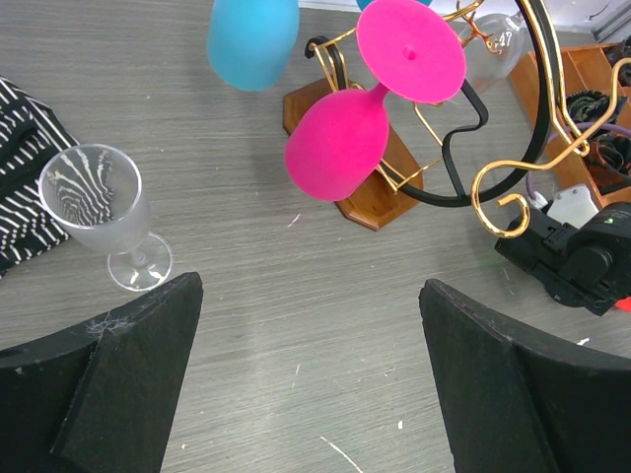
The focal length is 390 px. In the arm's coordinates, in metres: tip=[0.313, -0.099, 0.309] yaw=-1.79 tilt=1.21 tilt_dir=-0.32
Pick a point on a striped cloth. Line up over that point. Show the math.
Striped cloth: at (34, 135)
Spot straight below the gripper: (239, 334)
Offset right in the image ≈ -0.226 m
Offset up in the image ≈ 0.190 m
Image right, in the arm's axes = (cos(yaw), sin(yaw)) = (cos(-1.79), sin(-1.79)) = (-0.217, -0.976)
Image up, in the arm's axes = (-sin(yaw), cos(yaw)) = (0.976, -0.217)
Move = offset right · image right + offset up · image up = -0.226 · (-0.217, -0.976) + 0.190 · (0.976, -0.217) = (0.234, 0.179) m
New position = tip + move = (0.313, -0.099) + (0.234, 0.179) = (0.547, 0.080) m
Distance to move = √(0.234² + 0.179²) = 0.295 m
Lined up before moving (within 0.02 m)? 0.295 ≥ 0.02, so no
